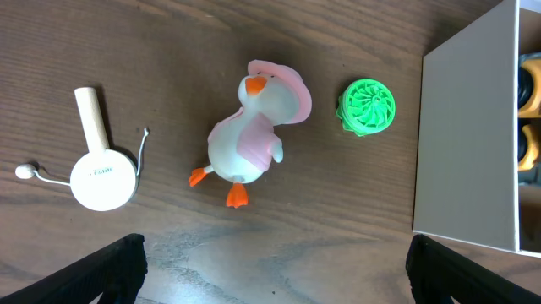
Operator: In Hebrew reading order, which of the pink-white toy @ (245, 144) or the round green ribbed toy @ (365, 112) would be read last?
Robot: The pink-white toy.
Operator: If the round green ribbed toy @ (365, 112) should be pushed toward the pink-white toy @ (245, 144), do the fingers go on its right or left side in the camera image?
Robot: Right.
